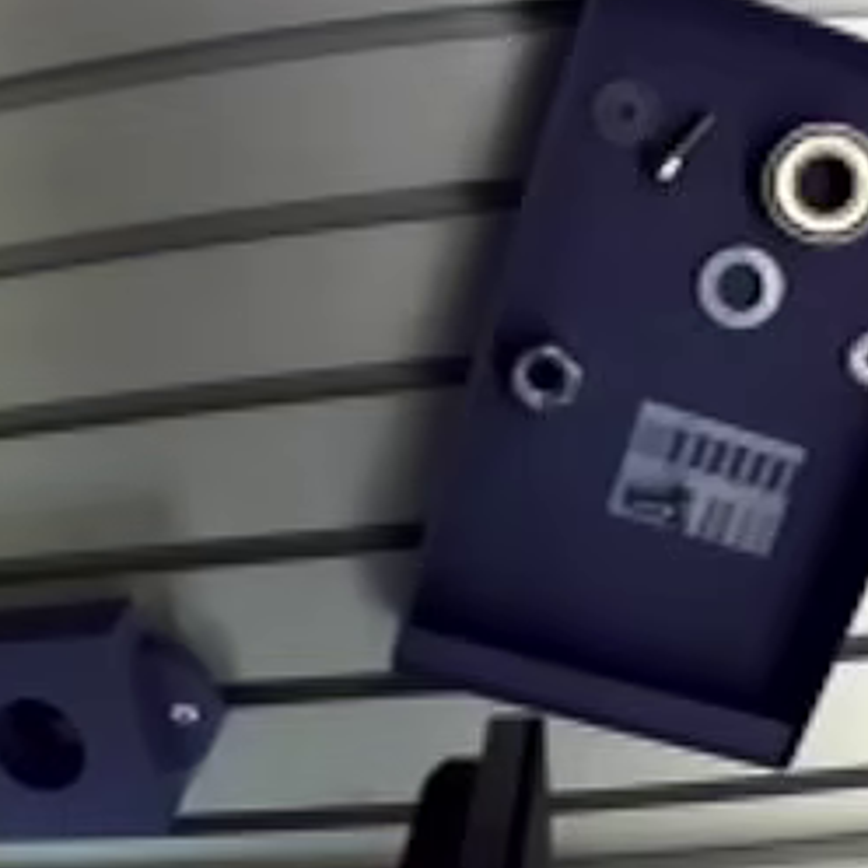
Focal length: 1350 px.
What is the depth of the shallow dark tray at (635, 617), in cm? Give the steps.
Real span: about 20.7 cm
Edge pixels: (595, 718), (825, 30)
Span in the image = sqrt((825 - 595)^2 + (718 - 30)^2) = 725 px
Distance = focal length * real span / span in the image = 1350 * 20.7 / 725 = 38.5 cm
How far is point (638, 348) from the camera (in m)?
0.38
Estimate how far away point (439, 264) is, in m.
0.37
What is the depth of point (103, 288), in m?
0.37
